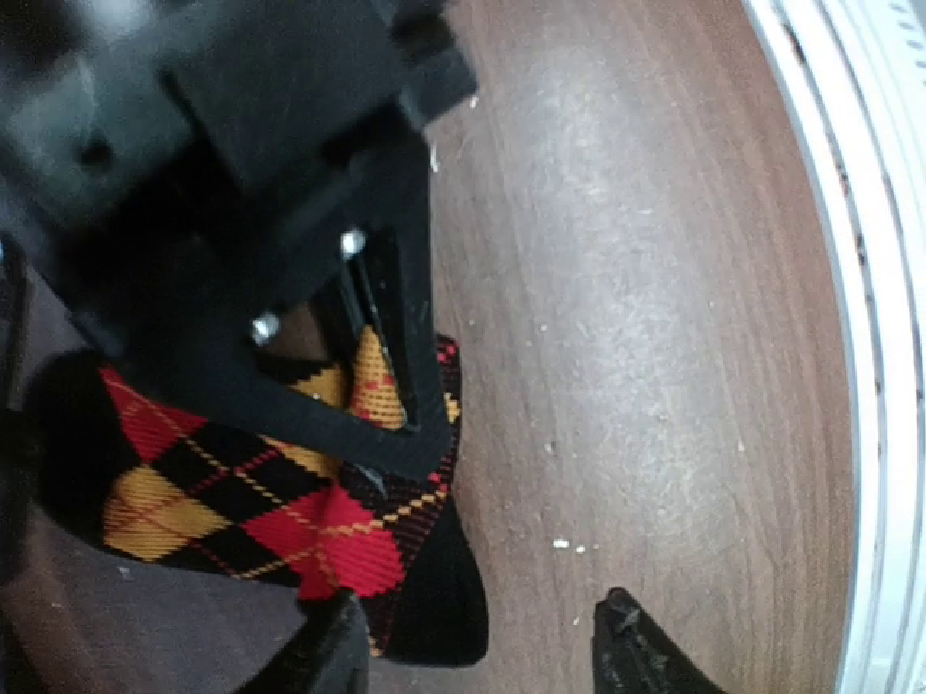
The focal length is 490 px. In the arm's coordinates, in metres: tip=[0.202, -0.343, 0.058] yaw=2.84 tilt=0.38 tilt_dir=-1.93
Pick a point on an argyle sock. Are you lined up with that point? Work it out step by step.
Argyle sock: pixel (162, 485)
Spot straight below the gripper: (476, 525)
Gap right in the picture ≈ -0.104 m
Gap up in the picture ≈ 0.011 m
Picture right, in the arm's axes = (cos(yaw), sin(yaw)) = (cos(2.84), sin(2.84)) = (-0.955, 0.297)
Picture up, in the arm's axes = (-sin(yaw), cos(yaw)) = (-0.297, -0.955)
Move = gap right × picture right + gap up × picture up = -0.104 × (-0.955, 0.297) + 0.011 × (-0.297, -0.955) = (0.096, -0.041) m
Goal = tip + move = (0.202, -0.343) + (0.096, -0.041) = (0.298, -0.384) m
Distance to move = √(0.096² + (-0.041)²) = 0.104 m
Lined up (within 0.02 m)? 0.104 ≥ 0.02, so no
